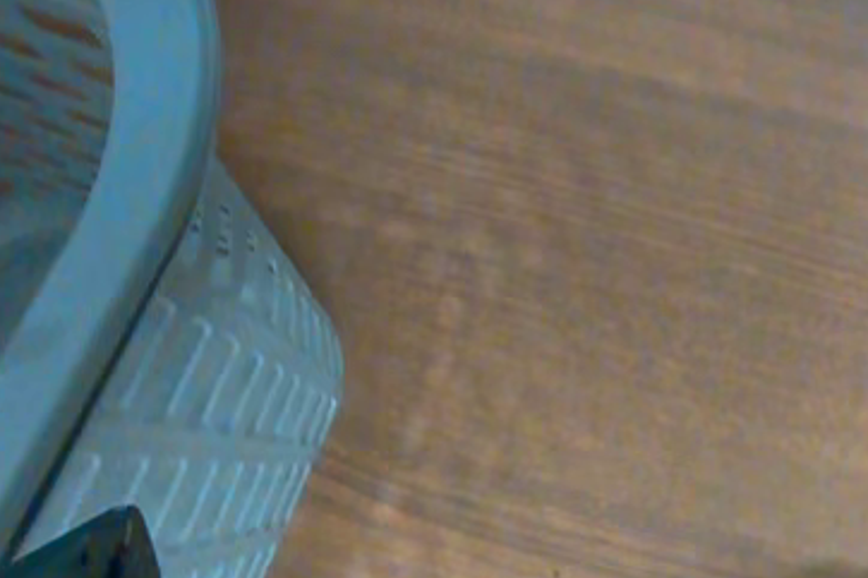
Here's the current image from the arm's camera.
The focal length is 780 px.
Input: Horizontal and vertical move so the jaws point at the grey perforated plastic basket located at (58,348)? [cm]
Output: The move is 8.2 centimetres to the left and 0.2 centimetres up.
Input: From the fingertips, how far forward (along the gripper axis) is the grey perforated plastic basket located at (58,348)? [cm]
Output: The grey perforated plastic basket located at (58,348): 4.1 centimetres.
